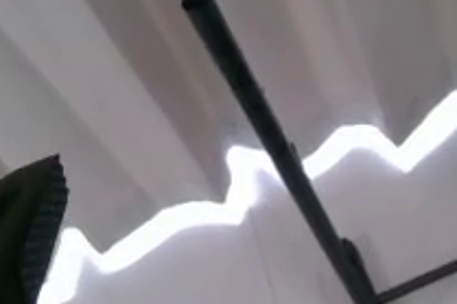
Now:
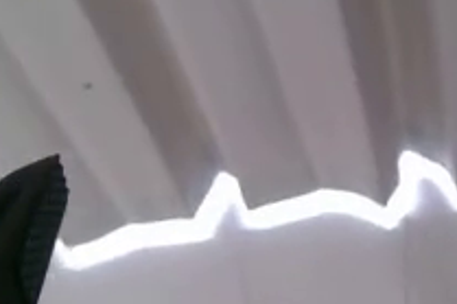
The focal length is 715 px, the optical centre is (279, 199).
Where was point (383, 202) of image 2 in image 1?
[222, 199]
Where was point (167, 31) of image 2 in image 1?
out of view
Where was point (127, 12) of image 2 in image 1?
out of view
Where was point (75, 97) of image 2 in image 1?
out of view
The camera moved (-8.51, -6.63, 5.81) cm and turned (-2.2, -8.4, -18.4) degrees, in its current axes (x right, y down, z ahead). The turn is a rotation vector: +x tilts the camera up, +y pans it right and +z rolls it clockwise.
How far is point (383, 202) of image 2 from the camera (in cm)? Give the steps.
Match in image 1: (222, 199)
Lens distortion: small
Corrected for the turn = (222, 199) rotated by (2.2, 8.4, 18.4) degrees = (333, 171)
Shift in x = 333 - 383 = -50 px
Pixels from centre = 333 - 279 = 54 px
Depth = (focal length × move right - pixels from centre × move ahead) / shift = (715 × (-8.51) - 54 × 5.81) / (-50) = (-6084.65 - 313.74) / (-50) = -6398.39 / (-50) = 128.0 cm
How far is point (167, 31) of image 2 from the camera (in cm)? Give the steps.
Match in image 1: out of view, so can't triangulate
Estimated depth ≈ 102.5 cm
